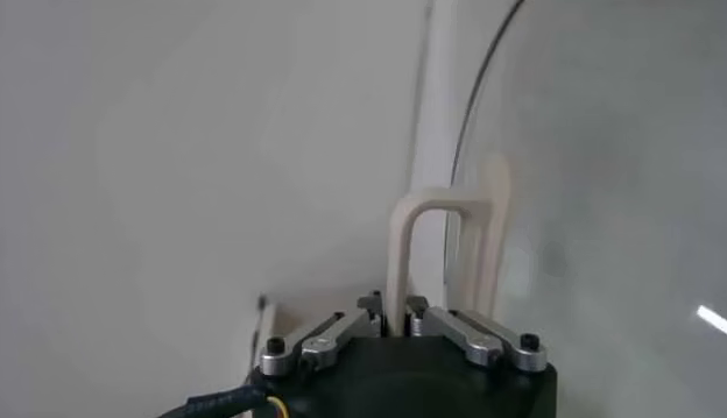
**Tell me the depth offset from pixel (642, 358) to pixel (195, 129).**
~13.2 inches.

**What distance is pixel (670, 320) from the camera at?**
~5.7 inches.

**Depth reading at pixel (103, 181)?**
~20.1 inches.

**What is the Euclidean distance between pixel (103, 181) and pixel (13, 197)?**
~4.6 inches.

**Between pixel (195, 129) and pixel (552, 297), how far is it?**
~17.8 inches.

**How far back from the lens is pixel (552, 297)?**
~8.4 inches.

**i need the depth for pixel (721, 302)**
~5.0 inches.

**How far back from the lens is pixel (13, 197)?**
~20.0 inches.

